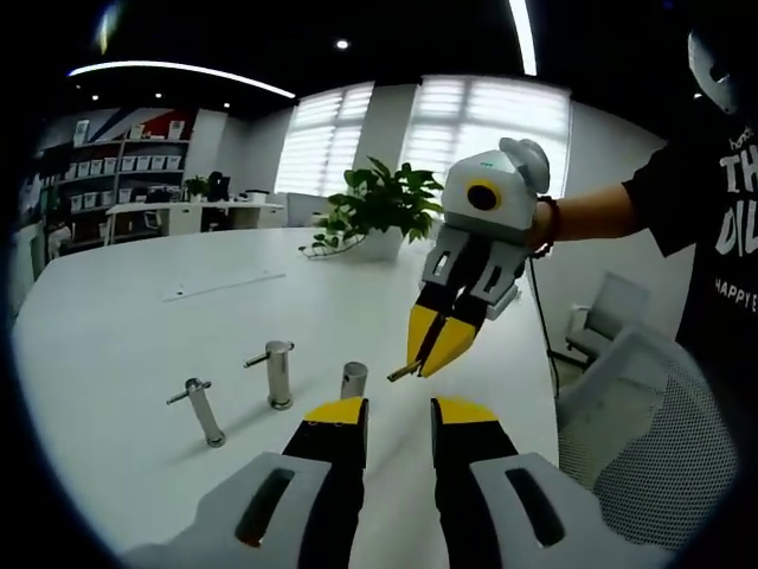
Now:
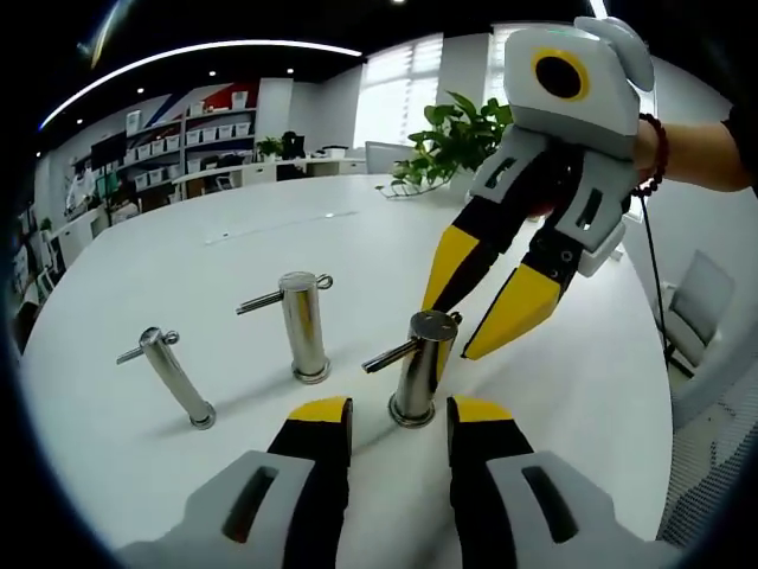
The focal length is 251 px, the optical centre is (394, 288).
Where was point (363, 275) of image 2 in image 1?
[300, 334]
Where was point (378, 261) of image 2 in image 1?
[309, 322]
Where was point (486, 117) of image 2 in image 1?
[398, 180]
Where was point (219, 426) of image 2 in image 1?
[229, 444]
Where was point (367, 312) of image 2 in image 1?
[308, 361]
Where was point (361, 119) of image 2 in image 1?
[284, 163]
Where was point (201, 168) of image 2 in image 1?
[131, 199]
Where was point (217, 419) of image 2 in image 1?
[227, 439]
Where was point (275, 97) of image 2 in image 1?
[208, 132]
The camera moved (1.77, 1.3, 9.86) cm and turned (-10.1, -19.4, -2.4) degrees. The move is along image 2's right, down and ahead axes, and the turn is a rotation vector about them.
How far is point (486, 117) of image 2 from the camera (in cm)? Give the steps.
Same point in image 1: (398, 180)
Lens distortion: too large to triangulate
Estimated depth ≈ 62.1 cm
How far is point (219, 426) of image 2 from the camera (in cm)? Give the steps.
Same point in image 1: (229, 444)
Lens distortion: too large to triangulate
Estimated depth ≈ 9.9 cm
